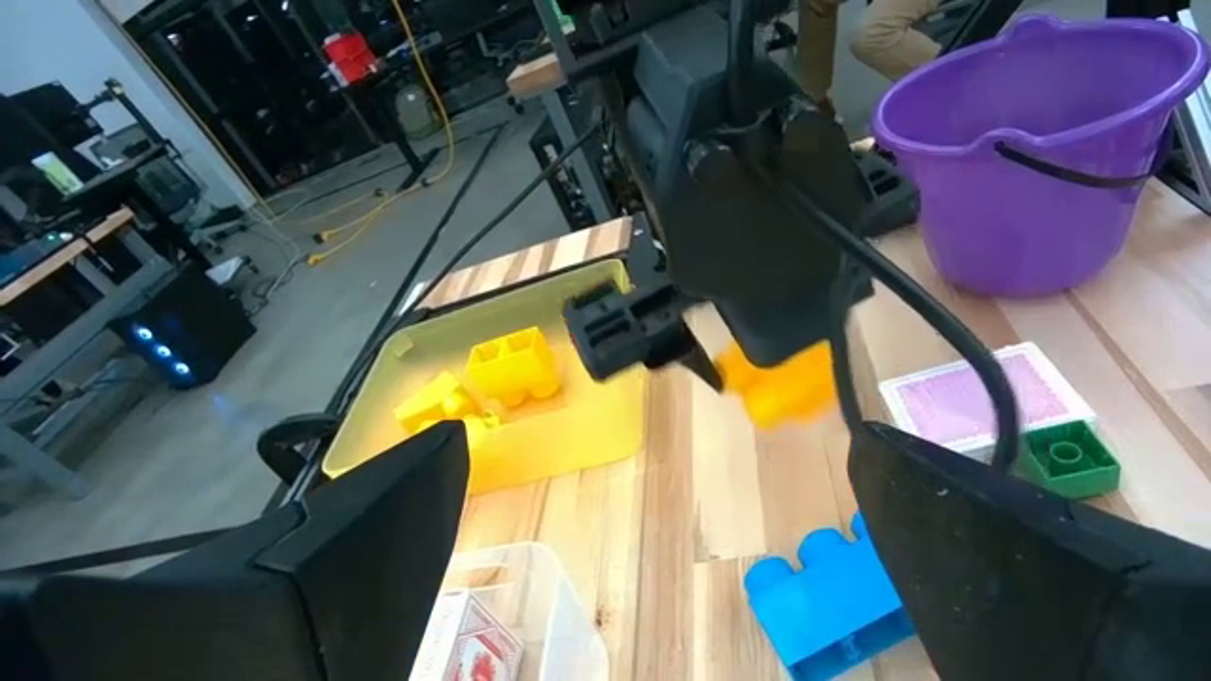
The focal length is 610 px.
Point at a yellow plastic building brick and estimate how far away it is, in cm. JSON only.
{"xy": [511, 362], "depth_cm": 51.6}
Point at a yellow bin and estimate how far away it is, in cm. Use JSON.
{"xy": [574, 432], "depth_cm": 43.3}
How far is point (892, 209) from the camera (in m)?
0.284
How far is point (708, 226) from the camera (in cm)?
18.3
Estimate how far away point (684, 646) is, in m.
0.329
